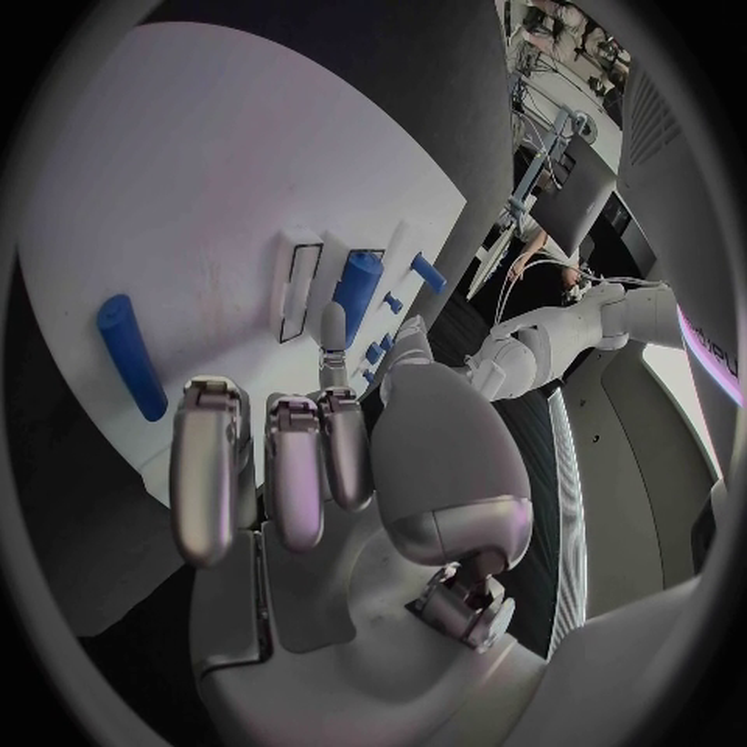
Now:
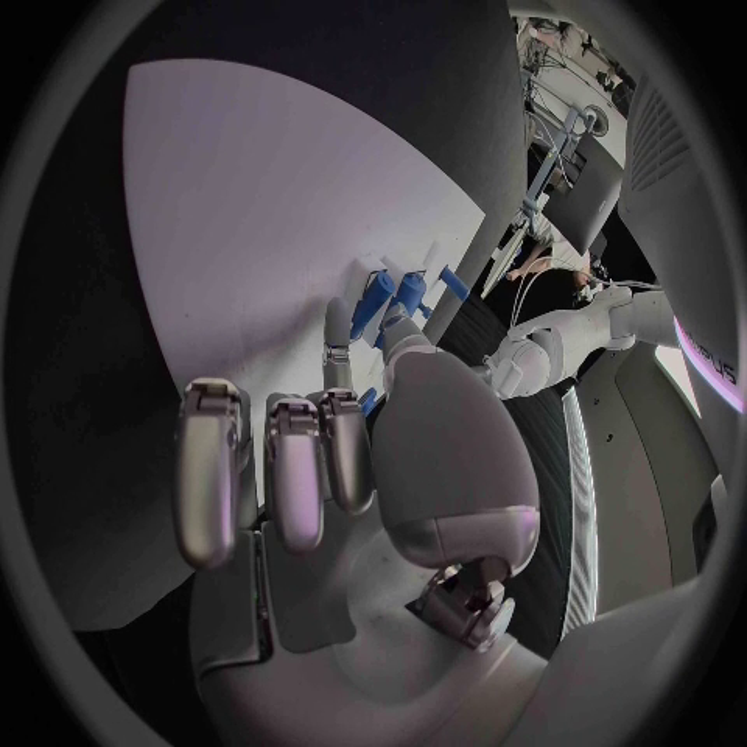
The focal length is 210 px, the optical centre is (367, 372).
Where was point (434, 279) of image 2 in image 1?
[405, 267]
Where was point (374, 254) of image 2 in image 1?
[309, 227]
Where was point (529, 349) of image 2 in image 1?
[514, 348]
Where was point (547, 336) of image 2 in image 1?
[533, 335]
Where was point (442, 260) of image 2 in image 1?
[414, 245]
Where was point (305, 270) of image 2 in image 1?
[204, 245]
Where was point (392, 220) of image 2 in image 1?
[332, 182]
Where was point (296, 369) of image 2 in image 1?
[222, 371]
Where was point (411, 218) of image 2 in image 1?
[362, 184]
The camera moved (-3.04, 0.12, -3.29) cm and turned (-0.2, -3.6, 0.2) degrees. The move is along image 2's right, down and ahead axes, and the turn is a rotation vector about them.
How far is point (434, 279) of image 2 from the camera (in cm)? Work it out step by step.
In image 1: (405, 267)
Lens distortion: too large to triangulate
Depth ≈ 25.0 cm
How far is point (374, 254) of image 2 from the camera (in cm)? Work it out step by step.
In image 1: (309, 227)
Lens distortion: too large to triangulate
Depth ≈ 13.7 cm
